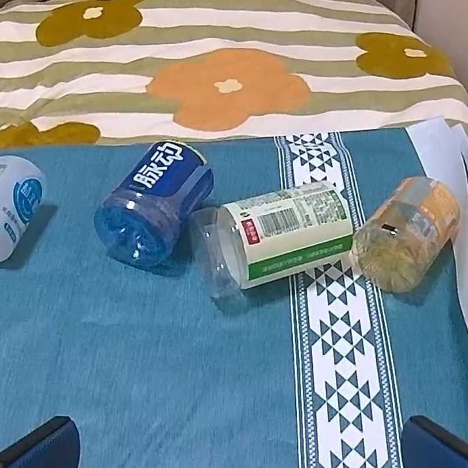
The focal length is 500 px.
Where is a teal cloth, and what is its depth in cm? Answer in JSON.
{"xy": [107, 354], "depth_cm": 33.9}
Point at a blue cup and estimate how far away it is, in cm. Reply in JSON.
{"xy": [156, 203], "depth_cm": 34.1}
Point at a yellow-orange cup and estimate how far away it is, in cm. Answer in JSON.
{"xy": [408, 232], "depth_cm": 32.9}
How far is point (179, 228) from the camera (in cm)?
35.8
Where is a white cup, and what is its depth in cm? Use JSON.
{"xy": [1, 216], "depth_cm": 35.1}
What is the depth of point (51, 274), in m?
0.378
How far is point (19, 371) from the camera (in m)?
0.330
